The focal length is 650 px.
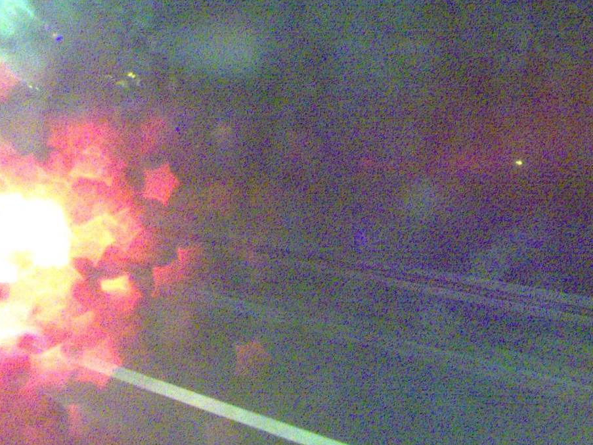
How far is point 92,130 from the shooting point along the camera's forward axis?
111 feet

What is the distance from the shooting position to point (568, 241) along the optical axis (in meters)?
14.6

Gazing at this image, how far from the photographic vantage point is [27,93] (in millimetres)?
12520

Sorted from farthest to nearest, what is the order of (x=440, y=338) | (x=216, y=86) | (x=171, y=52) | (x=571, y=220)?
(x=171, y=52) > (x=216, y=86) > (x=571, y=220) > (x=440, y=338)

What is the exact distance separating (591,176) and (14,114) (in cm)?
3067

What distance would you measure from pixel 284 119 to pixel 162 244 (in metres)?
13.4

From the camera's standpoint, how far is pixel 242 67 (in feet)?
73.1

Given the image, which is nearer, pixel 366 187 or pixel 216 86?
pixel 366 187

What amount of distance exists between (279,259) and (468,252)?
350 inches

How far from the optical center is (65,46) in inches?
508

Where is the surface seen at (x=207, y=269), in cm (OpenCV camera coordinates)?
(-149, 76, 1082)

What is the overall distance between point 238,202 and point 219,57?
5.49 metres

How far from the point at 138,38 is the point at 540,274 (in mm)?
21813

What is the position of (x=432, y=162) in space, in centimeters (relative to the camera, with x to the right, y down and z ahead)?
(315, -136, 1525)

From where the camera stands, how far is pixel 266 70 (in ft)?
71.9

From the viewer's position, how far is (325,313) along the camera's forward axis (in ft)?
27.5

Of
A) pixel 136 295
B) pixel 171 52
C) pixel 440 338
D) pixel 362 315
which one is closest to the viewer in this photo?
pixel 440 338

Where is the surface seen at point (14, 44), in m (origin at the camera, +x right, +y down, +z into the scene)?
(-5.40, -3.27, 12.02)

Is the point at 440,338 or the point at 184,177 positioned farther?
the point at 184,177

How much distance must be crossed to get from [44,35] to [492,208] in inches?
384

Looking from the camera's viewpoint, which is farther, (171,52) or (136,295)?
(171,52)

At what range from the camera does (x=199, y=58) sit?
22508 mm

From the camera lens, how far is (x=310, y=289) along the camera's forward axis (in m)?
10.2
